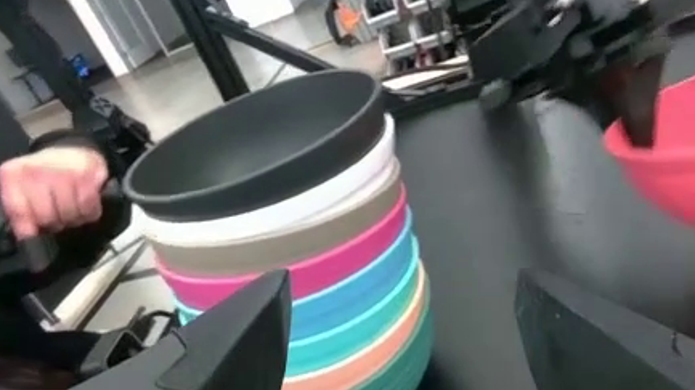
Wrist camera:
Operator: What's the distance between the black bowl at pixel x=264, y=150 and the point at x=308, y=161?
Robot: approx. 13.1 cm
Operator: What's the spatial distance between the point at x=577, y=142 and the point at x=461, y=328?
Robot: approx. 25.7 cm
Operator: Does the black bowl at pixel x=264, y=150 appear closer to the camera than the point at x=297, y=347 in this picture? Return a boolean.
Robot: false
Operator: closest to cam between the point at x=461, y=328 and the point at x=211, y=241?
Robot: the point at x=211, y=241
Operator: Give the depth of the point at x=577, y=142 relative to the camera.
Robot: approx. 52.3 cm
